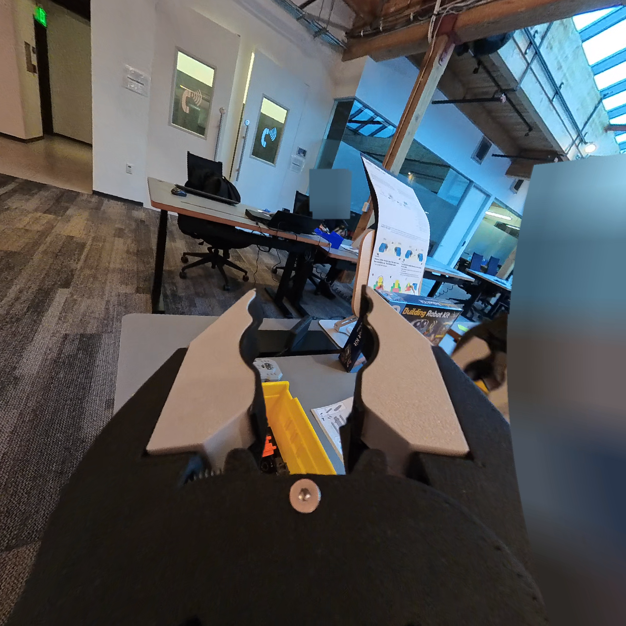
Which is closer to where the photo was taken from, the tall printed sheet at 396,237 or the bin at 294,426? the bin
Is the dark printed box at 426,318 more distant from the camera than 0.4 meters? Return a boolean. true
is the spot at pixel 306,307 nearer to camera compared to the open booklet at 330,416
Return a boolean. false
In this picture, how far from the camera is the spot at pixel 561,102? 4.13 meters
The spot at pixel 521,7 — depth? 2.18 meters
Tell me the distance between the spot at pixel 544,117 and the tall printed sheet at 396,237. 5.59 meters
